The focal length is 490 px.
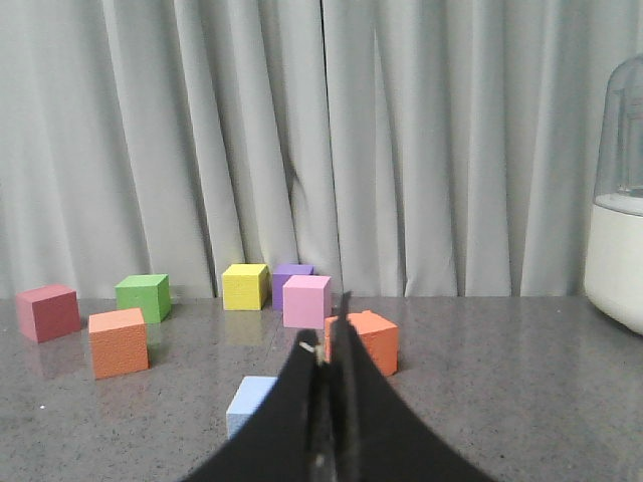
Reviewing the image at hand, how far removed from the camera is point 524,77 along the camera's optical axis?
29.36 inches

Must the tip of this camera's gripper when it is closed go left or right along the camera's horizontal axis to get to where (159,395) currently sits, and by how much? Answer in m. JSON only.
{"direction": "left", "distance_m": 0.176}

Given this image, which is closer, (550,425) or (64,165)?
(550,425)

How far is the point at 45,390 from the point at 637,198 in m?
0.747

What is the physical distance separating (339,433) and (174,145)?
761 millimetres

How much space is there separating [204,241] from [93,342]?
0.299 m

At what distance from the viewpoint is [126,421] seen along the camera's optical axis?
0.496 meters

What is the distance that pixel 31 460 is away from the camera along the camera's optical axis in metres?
0.438

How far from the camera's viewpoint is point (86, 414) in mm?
510

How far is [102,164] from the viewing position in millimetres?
817

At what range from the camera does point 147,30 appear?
752 mm

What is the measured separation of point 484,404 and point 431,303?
29.3cm

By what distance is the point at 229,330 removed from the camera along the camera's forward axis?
70.6cm

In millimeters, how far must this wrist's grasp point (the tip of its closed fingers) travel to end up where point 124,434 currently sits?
436

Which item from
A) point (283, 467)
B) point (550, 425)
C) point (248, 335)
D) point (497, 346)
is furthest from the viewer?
point (248, 335)

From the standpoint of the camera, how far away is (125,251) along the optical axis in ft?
2.773

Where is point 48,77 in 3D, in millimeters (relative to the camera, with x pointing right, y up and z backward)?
(-425, 239, -786)

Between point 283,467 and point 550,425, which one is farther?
point 550,425

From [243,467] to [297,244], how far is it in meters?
0.773

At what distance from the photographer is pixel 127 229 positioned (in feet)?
2.753

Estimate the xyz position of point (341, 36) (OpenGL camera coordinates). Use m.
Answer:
(0.033, 0.282, -0.726)

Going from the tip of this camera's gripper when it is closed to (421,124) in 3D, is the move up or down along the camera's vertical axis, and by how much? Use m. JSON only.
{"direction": "up", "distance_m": 0.191}

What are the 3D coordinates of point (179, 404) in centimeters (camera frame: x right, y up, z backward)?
(-14.6, -18.3, -52.2)

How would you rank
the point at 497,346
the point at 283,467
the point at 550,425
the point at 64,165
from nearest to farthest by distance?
the point at 283,467 → the point at 550,425 → the point at 497,346 → the point at 64,165

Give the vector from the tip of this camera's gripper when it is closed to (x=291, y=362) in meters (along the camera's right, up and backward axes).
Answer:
(-0.008, 0.006, 0.021)

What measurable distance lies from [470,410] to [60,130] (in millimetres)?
732

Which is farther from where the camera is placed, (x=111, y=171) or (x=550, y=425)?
(x=111, y=171)
